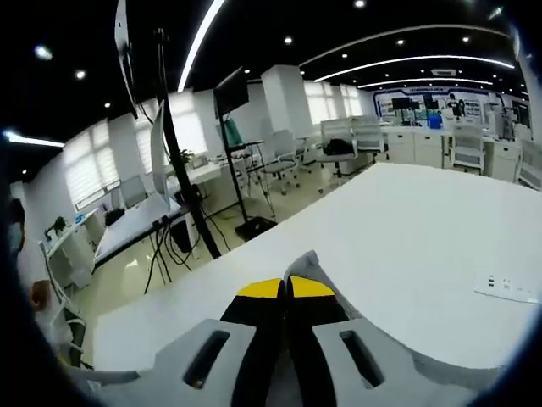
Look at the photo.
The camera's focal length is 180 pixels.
[request] Is the gap between the camera and the spot at column 284, row 254 smaller than 0.2 m? Reply YES or NO.
[reply] NO
[request] i need the depth for the spot at column 395, row 147
(in metres)
[reply] 2.01 m
[request] So how much further back is the spot at column 157, row 287 than the spot at column 373, row 166, then? (in metres)
[reply] 0.58 m
[request] How far is the spot at column 345, row 70 located from the spot at column 157, row 287? (in metres)
[reply] 6.23 m
